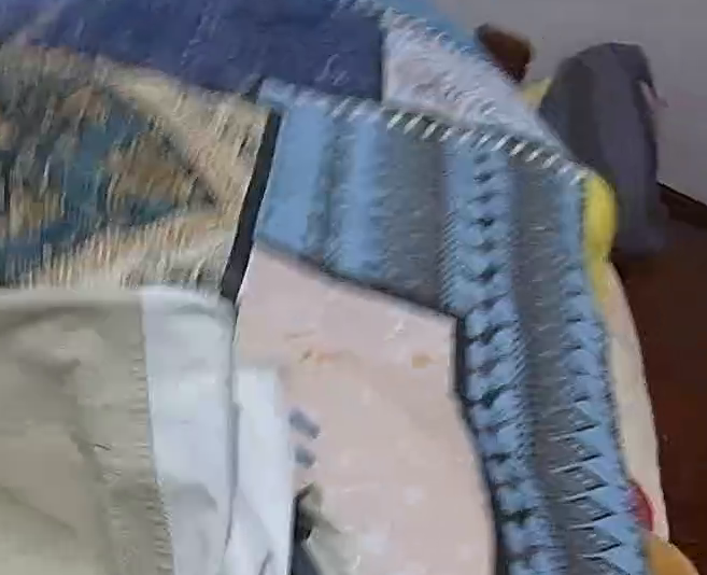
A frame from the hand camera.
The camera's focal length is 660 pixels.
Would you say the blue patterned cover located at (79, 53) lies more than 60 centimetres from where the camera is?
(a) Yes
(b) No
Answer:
(b) No
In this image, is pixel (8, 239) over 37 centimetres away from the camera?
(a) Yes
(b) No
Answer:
(b) No
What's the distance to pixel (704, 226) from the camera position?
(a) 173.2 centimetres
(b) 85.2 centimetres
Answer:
(a) 173.2 centimetres
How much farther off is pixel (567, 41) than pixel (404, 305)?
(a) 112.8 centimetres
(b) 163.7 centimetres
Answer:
(a) 112.8 centimetres
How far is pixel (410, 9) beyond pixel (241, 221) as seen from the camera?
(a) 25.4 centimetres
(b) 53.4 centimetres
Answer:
(a) 25.4 centimetres
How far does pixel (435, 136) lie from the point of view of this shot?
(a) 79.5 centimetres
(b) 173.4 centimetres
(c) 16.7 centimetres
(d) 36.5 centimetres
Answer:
(d) 36.5 centimetres
